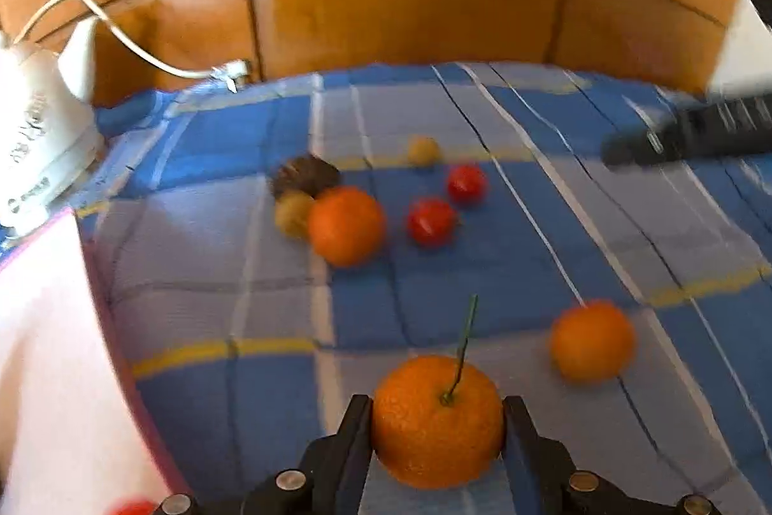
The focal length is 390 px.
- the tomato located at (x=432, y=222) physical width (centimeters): 2.6
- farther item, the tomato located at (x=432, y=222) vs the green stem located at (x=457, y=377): tomato
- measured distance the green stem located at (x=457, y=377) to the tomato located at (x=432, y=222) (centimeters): 12.0
